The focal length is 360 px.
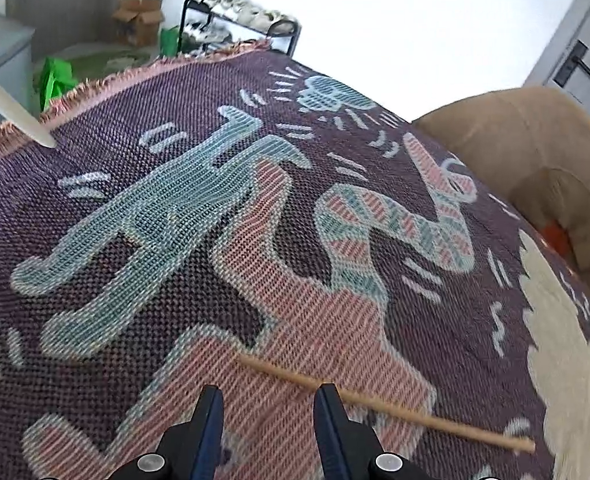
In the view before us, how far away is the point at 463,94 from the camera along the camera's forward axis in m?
1.333

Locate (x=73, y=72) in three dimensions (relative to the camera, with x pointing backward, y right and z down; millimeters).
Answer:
(-1655, -1257, -1071)

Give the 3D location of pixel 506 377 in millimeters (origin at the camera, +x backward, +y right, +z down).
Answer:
(-193, 143, 83)

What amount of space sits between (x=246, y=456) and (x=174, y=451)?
62 millimetres

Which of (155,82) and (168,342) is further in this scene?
(155,82)

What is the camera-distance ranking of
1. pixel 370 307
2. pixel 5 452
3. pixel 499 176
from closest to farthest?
pixel 5 452 < pixel 370 307 < pixel 499 176

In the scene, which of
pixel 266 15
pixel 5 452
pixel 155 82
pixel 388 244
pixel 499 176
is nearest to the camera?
pixel 5 452

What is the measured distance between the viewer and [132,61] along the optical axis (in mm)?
1873

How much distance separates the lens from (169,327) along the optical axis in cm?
15.0

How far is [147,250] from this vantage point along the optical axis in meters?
0.173

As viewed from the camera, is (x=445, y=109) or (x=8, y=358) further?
(x=445, y=109)

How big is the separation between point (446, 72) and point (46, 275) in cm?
160.8

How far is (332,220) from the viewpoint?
0.753 ft

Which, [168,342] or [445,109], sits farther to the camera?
[445,109]

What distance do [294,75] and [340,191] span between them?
0.672ft

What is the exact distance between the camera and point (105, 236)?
170 millimetres

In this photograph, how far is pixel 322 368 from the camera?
0.159 meters

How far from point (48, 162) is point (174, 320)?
0.489 ft

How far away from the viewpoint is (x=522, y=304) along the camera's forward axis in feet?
0.816

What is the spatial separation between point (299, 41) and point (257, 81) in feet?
5.145

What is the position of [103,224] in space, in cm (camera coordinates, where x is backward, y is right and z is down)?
(-17.6, -10.4, -1.2)

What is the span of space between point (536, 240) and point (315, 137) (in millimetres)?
266

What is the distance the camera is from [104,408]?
11.7cm
